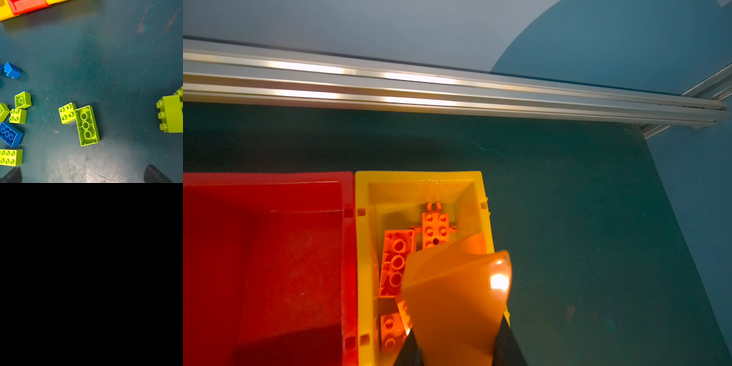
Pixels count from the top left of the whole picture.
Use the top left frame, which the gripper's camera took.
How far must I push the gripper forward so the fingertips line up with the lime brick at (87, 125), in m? 0.128 meters from the fingertips.
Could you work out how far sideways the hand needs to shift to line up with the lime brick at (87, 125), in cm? Should be 2.0 centimeters right.
